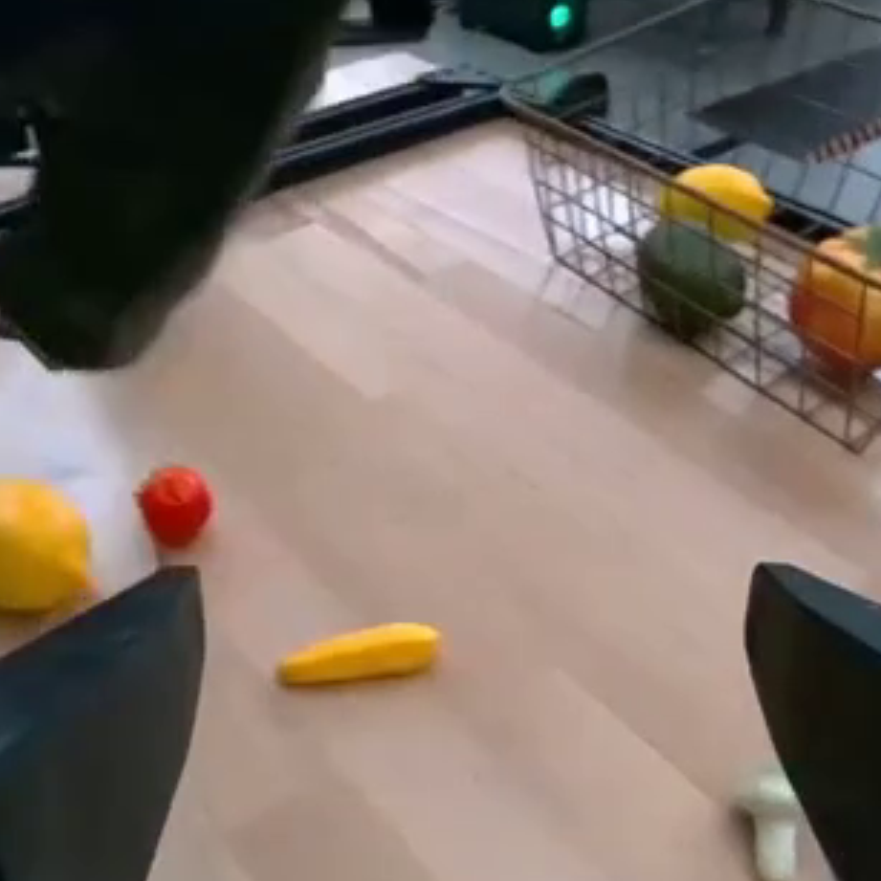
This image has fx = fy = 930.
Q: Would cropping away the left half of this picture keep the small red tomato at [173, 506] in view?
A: No.
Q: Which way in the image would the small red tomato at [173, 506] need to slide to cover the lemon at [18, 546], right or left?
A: Left.
